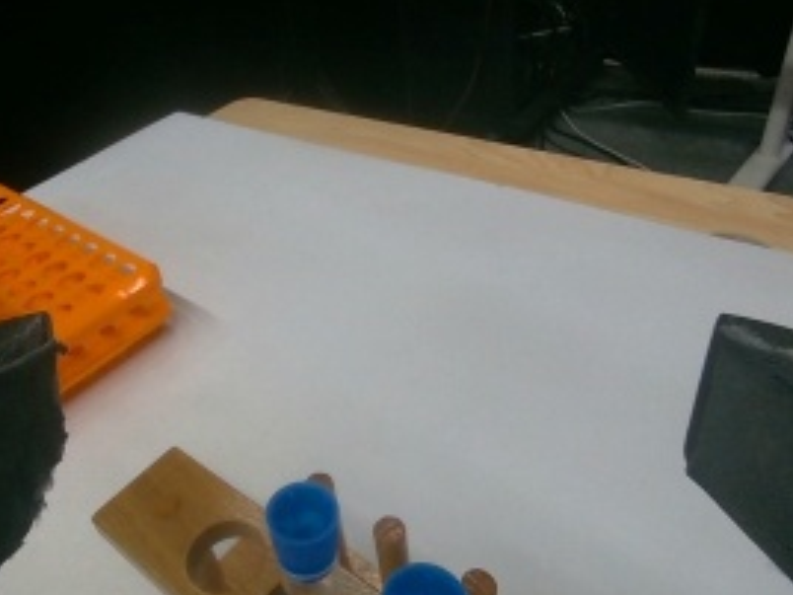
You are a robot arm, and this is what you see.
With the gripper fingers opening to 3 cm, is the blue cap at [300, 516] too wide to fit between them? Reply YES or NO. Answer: NO
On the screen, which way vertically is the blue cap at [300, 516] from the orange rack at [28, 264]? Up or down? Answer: Down
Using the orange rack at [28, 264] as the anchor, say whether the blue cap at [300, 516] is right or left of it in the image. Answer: Right
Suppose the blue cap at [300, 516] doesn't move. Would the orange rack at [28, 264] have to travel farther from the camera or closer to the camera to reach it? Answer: Closer
